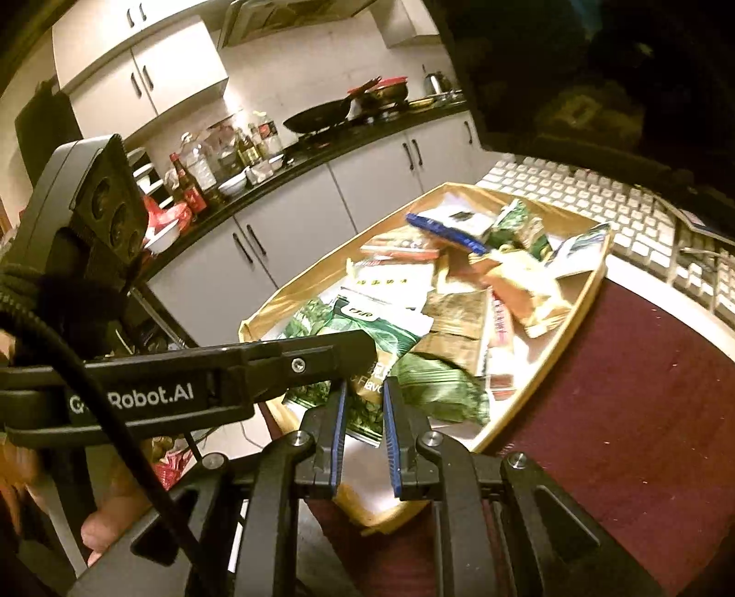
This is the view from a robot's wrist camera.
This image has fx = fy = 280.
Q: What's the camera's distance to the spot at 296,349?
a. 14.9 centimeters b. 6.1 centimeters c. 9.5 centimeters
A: c
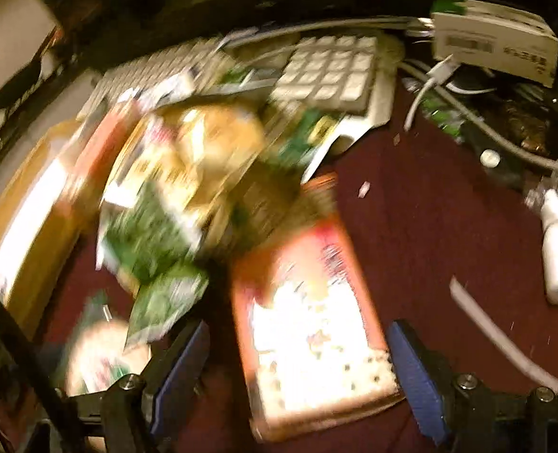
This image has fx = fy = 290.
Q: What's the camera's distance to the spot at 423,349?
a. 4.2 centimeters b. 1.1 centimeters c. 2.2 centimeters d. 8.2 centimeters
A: d
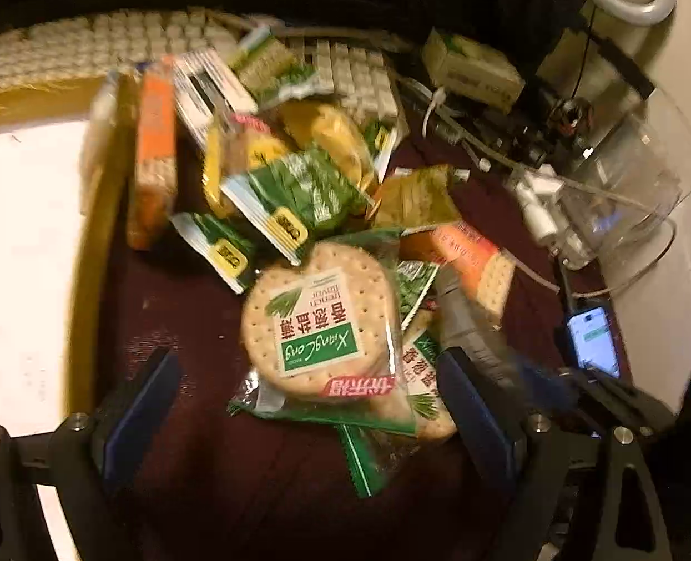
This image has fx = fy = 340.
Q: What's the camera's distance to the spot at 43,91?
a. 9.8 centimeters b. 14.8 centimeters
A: b
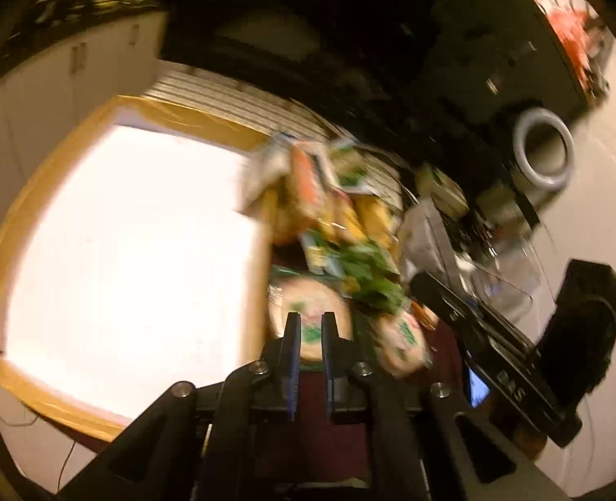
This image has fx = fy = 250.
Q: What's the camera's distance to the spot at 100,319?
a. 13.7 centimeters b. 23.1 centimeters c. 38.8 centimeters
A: a
